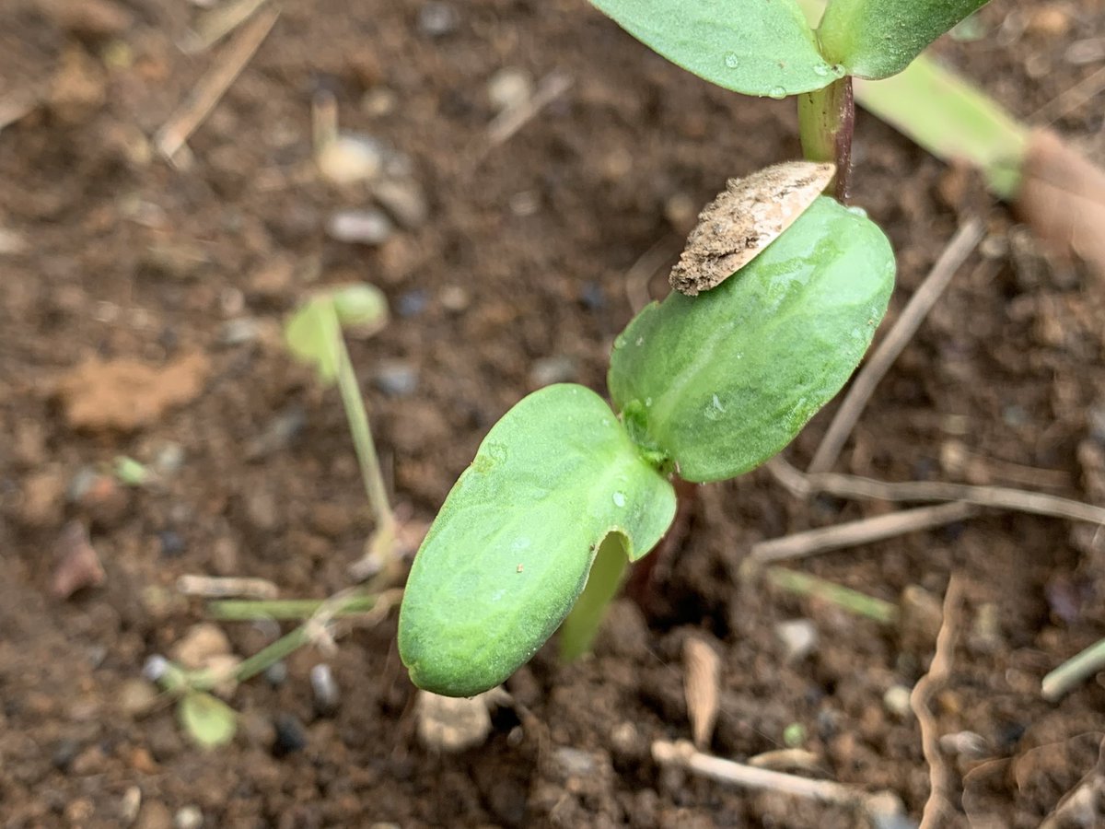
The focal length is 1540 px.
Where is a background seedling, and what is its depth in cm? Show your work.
Position in the image: (337, 368)
Opposite edges: (326, 291), (388, 576)
Apparent size = sqrt((388 - 326)^2 + (576 - 291)^2) = 292 px
Actual size ≈ 2.6 cm
Distance from the camera = focal length * actual size / apparent size = 1540 * 2.6 / 292 = 13.7 cm
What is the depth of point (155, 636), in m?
0.118
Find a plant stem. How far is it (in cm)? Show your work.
Position in the image: (366, 452)
Opposite edges: (331, 306), (390, 558)
Apparent size = sqrt((390 - 331)^2 + (558 - 306)^2) = 259 px
Actual size ≈ 2.2 cm
Distance from the camera = focal length * actual size / apparent size = 1540 * 2.2 / 259 = 13.1 cm
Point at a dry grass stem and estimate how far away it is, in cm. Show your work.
Position in the image: (895, 343)
Opposite edges: (808, 471), (977, 219)
Apparent size = sqrt((977 - 808)^2 + (471 - 219)^2) = 303 px
Actual size ≈ 2.5 cm
Distance from the camera = focal length * actual size / apparent size = 1540 * 2.5 / 303 = 12.7 cm
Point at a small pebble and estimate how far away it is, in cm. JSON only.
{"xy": [452, 720], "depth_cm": 11.0}
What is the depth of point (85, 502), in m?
0.123
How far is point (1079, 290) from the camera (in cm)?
12.6
